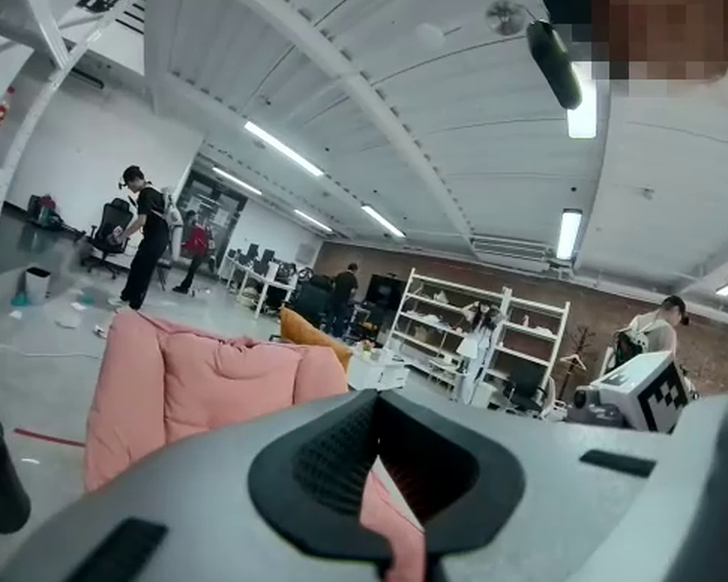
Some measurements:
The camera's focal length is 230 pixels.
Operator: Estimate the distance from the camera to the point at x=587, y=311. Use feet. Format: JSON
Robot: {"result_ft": 9.2}
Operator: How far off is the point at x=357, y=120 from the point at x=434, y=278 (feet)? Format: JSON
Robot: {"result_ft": 11.0}
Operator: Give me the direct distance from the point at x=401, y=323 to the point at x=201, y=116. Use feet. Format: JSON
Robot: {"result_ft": 17.0}
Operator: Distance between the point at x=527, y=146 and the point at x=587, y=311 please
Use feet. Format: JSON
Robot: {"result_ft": 9.9}
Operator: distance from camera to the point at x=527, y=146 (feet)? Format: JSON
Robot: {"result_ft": 5.3}
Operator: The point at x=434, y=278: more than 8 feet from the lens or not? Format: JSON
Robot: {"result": true}
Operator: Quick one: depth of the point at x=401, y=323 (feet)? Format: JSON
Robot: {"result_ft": 15.2}
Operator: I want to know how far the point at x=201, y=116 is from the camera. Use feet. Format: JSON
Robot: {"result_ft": 8.5}
